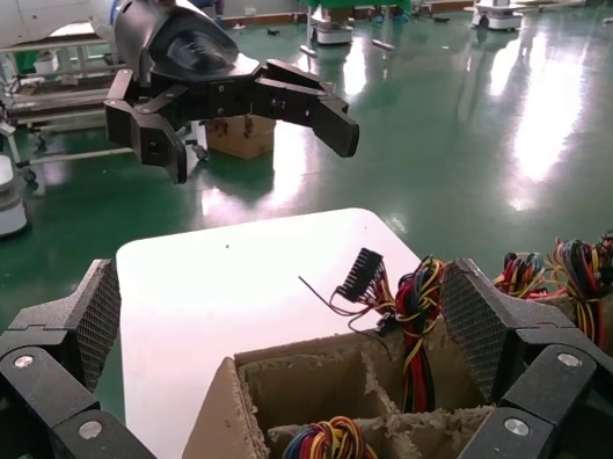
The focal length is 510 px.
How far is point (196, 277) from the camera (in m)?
0.93
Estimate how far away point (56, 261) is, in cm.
221.3
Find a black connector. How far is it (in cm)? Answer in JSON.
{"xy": [362, 275], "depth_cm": 45.7}
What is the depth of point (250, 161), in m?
3.12
